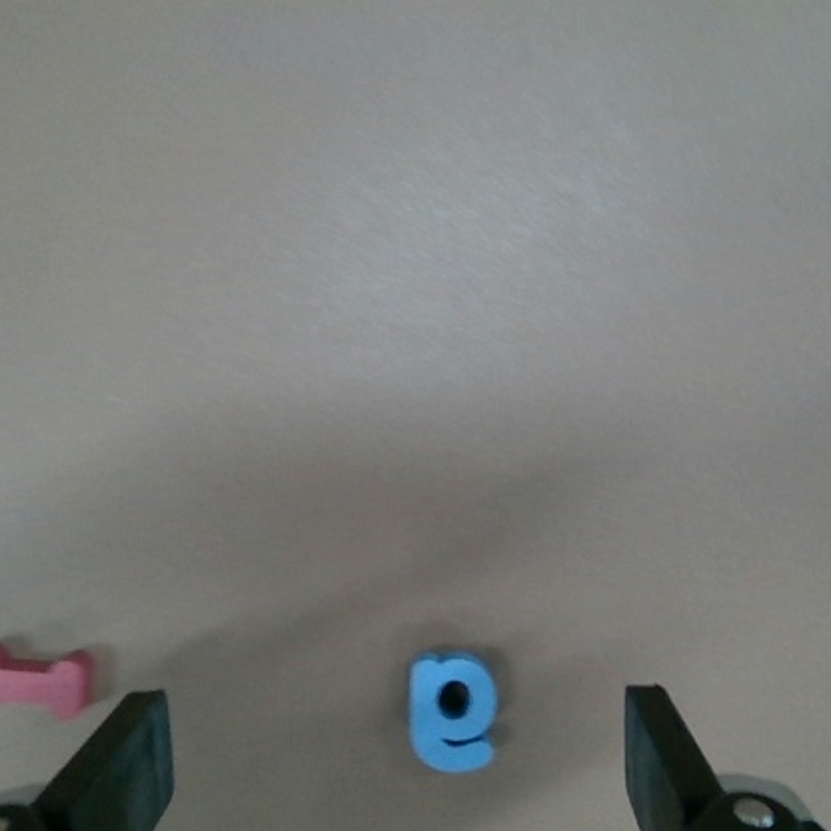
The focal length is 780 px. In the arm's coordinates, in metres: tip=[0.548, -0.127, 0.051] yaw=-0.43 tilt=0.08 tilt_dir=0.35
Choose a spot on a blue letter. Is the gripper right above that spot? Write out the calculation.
Blue letter: at (452, 686)
Spot straight below the gripper: (399, 617)
Offset right in the picture ~ 0.015 m
Offset up in the picture ~ -0.020 m
Picture right, in the arm's axes = (cos(yaw), sin(yaw)) = (cos(-0.43), sin(-0.43)) = (0.909, -0.417)
Picture up, in the arm's axes = (-sin(yaw), cos(yaw)) = (0.417, 0.909)
Move = offset right * picture right + offset up * picture up = 0.015 * (0.909, -0.417) + (-0.020) * (0.417, 0.909) = (0.005, -0.024) m
Target = tip + move = (0.548, -0.127) + (0.005, -0.024) = (0.553, -0.151) m
Length of the move = sqrt(0.005**2 + (-0.024)**2) = 0.025 m
Lined up (within 0.02 m)? 0.025 >= 0.02, so no
